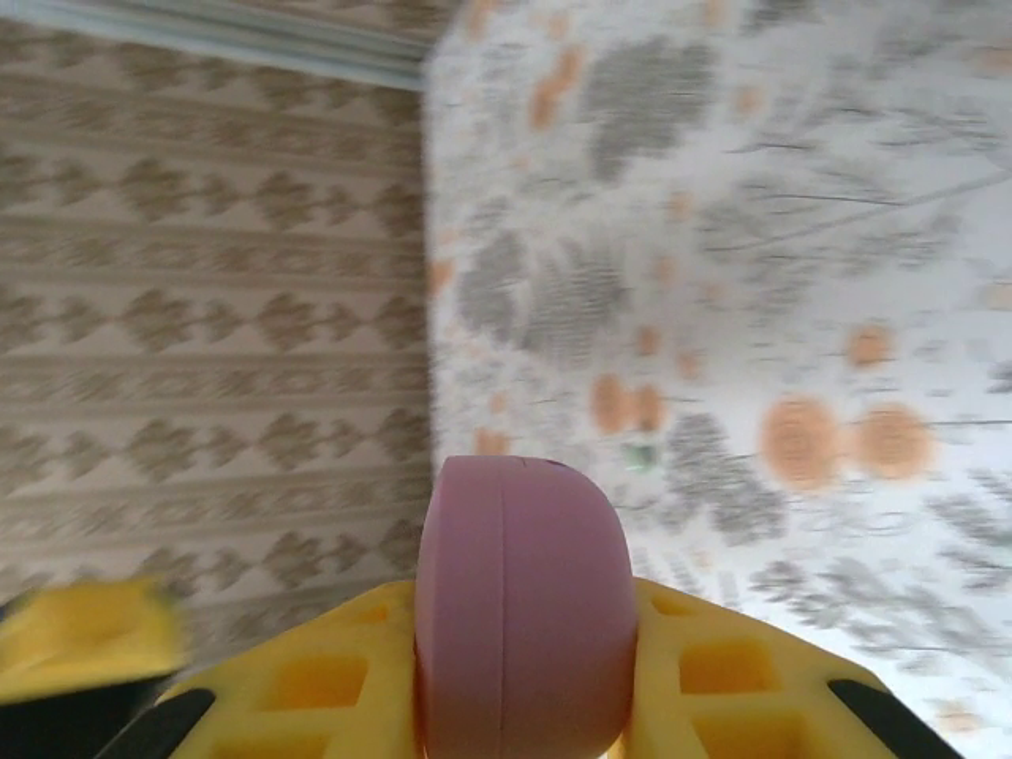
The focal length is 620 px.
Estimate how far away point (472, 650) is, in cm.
7.0
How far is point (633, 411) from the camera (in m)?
0.38
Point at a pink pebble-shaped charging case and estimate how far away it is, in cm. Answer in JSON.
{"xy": [525, 601], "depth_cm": 7.2}
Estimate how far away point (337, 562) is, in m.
0.76
